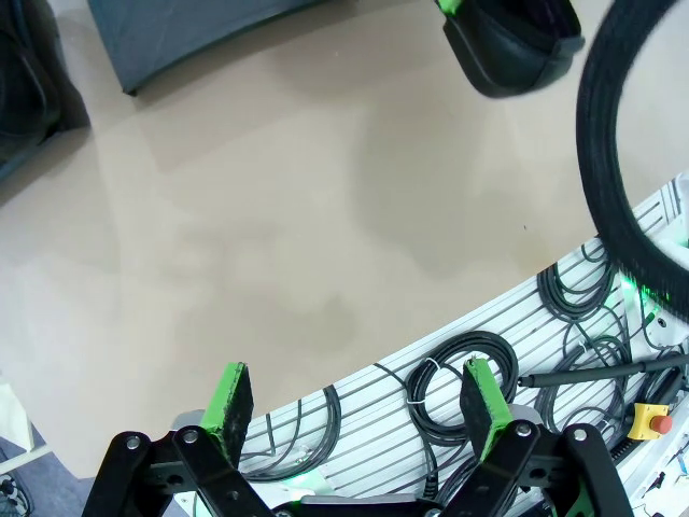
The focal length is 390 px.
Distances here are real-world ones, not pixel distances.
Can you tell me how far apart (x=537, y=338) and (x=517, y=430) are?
53.9 cm

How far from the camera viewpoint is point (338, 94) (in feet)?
1.07

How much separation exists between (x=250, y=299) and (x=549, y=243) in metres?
0.31

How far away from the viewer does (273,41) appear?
31.1 centimetres

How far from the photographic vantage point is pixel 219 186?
32.4 centimetres

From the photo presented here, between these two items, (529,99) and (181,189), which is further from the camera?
(529,99)

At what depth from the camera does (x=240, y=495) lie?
7.3 cm

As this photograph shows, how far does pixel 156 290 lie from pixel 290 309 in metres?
0.13

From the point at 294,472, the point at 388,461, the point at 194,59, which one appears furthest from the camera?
the point at 388,461

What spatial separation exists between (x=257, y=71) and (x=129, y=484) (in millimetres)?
330

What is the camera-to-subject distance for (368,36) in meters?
0.32

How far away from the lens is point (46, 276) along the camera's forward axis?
31.0 centimetres

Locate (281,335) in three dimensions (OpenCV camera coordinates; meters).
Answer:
(-0.057, 0.067, 0.350)

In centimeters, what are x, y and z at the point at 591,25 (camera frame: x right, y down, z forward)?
(31.1, -29.8, 34.9)

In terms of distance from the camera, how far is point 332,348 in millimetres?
359

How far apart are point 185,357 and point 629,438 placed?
82.0cm

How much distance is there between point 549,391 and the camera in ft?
1.84

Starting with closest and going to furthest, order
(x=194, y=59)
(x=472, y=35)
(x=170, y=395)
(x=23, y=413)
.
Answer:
(x=472, y=35)
(x=194, y=59)
(x=170, y=395)
(x=23, y=413)

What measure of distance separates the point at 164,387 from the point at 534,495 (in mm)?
673

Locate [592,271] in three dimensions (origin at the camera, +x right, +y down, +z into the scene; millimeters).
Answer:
(410, 15, 550)

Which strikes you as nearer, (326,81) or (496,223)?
(326,81)

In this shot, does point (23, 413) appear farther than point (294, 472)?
Yes

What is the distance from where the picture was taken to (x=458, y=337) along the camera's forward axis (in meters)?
0.53
